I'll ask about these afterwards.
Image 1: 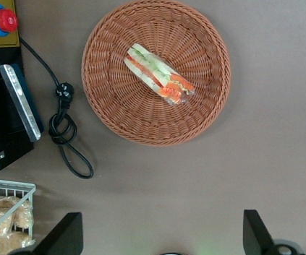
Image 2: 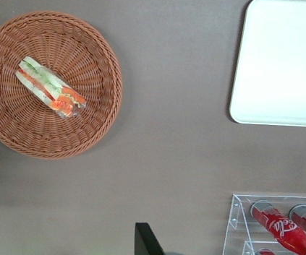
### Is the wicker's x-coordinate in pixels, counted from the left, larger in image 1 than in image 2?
yes

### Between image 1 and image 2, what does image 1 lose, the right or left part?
right

